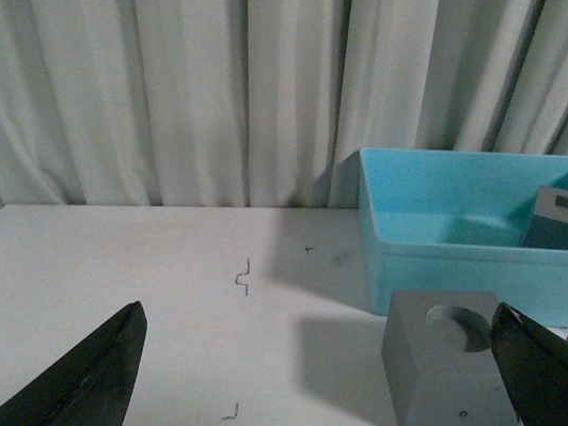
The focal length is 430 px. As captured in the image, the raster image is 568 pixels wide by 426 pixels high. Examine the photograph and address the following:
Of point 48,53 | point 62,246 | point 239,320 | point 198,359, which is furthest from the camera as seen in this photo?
point 62,246

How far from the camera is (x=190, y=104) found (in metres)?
0.559

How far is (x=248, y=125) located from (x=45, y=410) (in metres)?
0.544

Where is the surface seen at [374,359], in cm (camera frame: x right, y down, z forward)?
(8.8, 14.2, 41.5)

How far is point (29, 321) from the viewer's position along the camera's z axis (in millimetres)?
448

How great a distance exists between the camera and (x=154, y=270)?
525 millimetres

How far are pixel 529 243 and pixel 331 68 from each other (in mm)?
317

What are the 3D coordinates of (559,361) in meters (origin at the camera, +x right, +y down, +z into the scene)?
(0.051, 0.028, 0.080)

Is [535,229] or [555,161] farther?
[555,161]

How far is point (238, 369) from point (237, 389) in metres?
0.021

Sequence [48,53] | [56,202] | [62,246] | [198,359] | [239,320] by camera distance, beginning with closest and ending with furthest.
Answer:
[198,359], [239,320], [48,53], [62,246], [56,202]

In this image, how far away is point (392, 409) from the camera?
36.9 centimetres

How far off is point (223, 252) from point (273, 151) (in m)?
0.158

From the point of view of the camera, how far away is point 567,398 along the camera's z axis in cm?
7.8

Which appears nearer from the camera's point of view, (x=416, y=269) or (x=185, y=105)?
(x=416, y=269)

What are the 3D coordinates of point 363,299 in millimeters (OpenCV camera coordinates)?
(90, 99, 488)

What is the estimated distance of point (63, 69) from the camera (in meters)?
0.525

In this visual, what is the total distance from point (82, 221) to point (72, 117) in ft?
0.492

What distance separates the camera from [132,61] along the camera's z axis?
538 millimetres

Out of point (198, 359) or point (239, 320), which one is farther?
point (239, 320)

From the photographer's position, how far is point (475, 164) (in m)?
0.596

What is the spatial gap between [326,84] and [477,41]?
19.5 cm

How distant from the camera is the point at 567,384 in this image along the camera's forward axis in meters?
0.078
